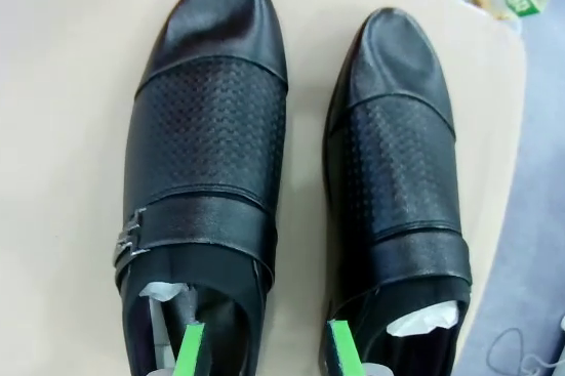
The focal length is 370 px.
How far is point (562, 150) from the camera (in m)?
1.176
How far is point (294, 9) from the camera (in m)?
0.205
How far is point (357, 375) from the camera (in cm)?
10.4
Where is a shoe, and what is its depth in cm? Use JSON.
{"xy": [194, 259], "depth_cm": 14.2}
